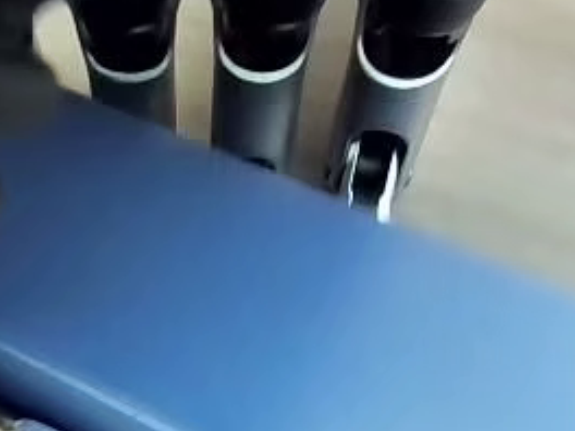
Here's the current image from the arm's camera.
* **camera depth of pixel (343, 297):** 9.2 cm.
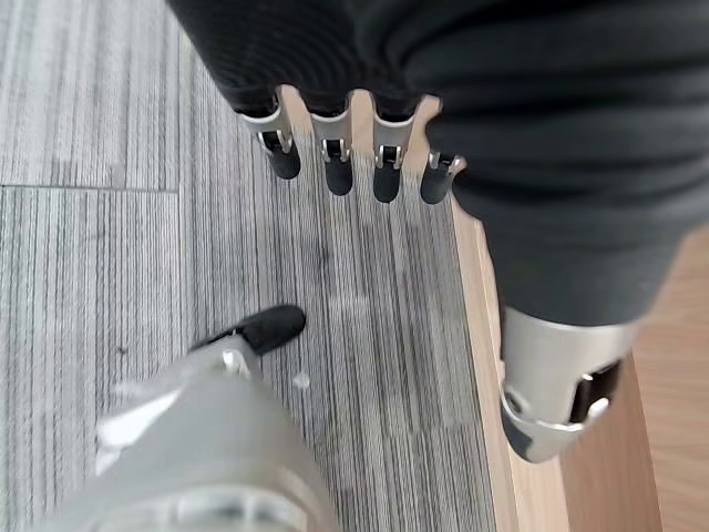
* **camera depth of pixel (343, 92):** 7.9 cm.
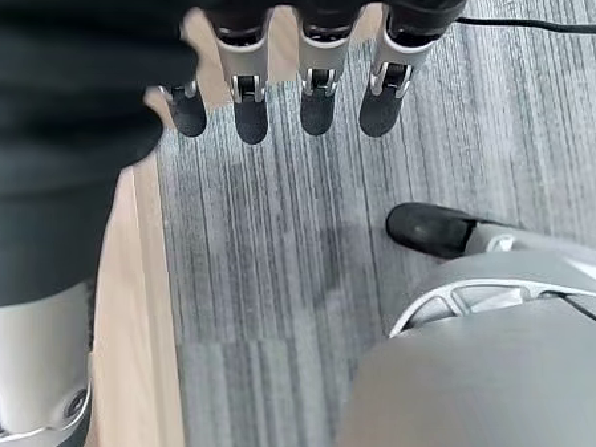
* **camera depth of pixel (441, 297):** 21.5 cm.
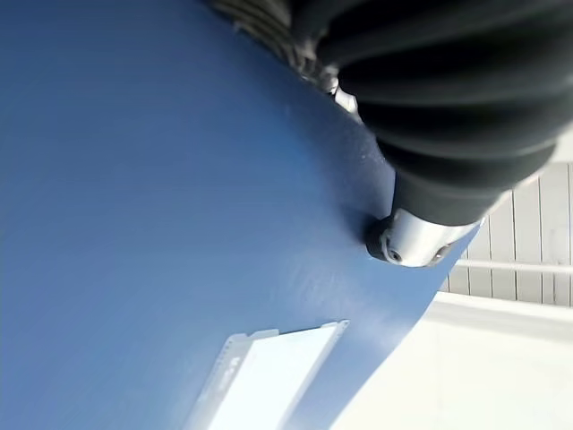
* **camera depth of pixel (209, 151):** 6.2 cm.
